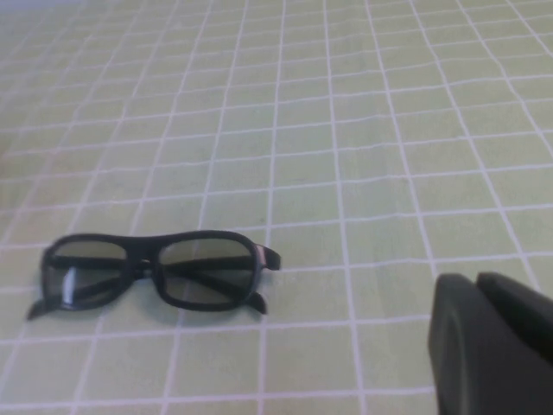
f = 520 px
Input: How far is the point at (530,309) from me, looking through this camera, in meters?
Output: ~0.093 meters
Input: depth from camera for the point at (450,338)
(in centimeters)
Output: ~10.6 centimeters
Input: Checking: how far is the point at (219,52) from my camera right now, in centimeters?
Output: ~62.8 centimeters
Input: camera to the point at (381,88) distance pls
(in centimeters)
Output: ~50.4 centimeters
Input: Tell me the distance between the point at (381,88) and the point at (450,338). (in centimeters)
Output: ~43.0 centimeters
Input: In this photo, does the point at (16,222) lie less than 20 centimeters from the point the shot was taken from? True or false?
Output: False
